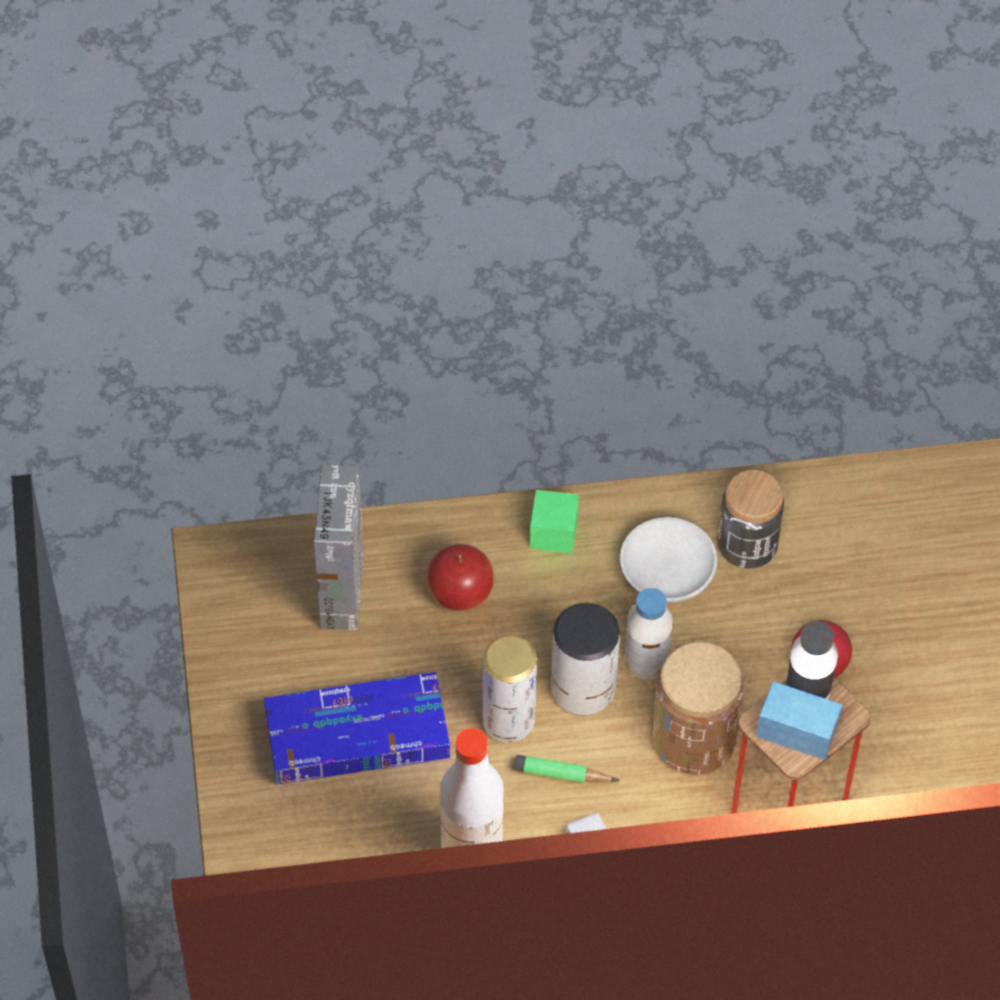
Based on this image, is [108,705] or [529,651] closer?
[529,651]

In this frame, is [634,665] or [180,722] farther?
[180,722]

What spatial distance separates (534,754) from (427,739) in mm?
112

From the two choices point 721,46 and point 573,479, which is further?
point 721,46

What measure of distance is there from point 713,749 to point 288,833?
1.408 feet

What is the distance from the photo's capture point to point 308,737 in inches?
131.15

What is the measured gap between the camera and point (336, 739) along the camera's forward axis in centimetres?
333.0

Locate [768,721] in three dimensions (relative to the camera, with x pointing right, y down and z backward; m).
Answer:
(0.250, 0.206, -3.113)

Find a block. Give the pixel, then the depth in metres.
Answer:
(799, 720), 3.107 metres

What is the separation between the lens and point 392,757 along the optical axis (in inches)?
131.17

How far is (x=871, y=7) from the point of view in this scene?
5060 millimetres

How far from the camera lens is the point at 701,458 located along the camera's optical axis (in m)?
4.630

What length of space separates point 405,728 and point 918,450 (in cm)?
64.6

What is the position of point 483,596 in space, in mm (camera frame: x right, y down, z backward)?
(-17, 99, -3414)

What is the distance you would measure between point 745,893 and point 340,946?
13.35 inches

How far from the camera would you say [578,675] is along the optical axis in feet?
10.855

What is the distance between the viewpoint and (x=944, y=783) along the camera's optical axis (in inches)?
131.68

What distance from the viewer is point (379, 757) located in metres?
3.327
